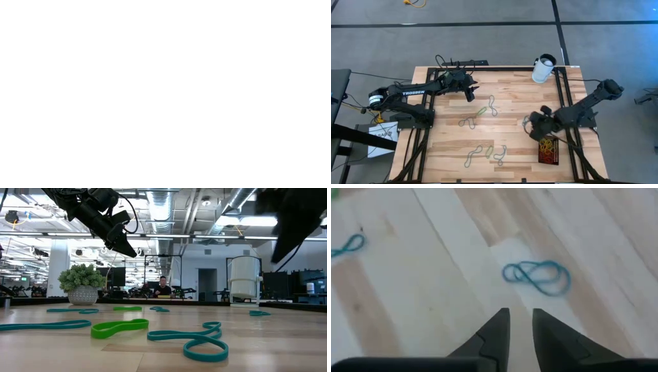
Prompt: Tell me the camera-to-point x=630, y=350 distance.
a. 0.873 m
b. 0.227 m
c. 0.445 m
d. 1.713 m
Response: b

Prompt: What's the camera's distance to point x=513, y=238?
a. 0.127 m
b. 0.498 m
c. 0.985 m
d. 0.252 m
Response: d

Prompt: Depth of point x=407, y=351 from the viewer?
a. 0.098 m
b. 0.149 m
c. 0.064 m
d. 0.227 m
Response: d

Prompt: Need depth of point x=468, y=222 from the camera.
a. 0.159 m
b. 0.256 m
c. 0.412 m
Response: b

